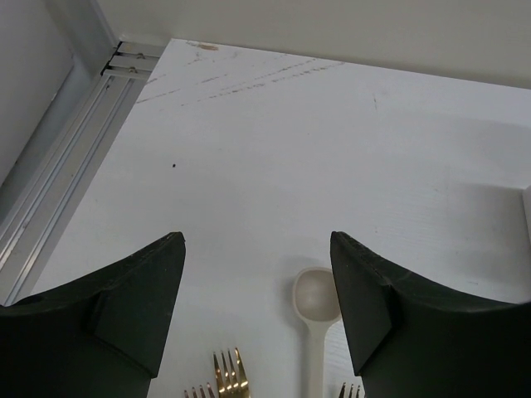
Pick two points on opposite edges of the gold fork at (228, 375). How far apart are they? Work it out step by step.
Actual size ≈ 2.4 cm
Edges: (215, 378), (245, 372)
Size in pixels = √((245 - 215)² + (378 - 372)²) = 31 px
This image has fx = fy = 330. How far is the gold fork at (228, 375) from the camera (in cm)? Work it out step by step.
Distance from the camera = focal length × actual size / size in pixels = 330 × 2.4 / 31 = 25.5 cm
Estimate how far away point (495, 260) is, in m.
0.304
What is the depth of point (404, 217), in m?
0.325
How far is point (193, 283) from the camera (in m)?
0.296
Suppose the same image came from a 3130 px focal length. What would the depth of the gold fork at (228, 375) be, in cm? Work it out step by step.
Distance from the camera = focal length × actual size / size in pixels = 3130 × 2.4 / 31 = 242.3 cm
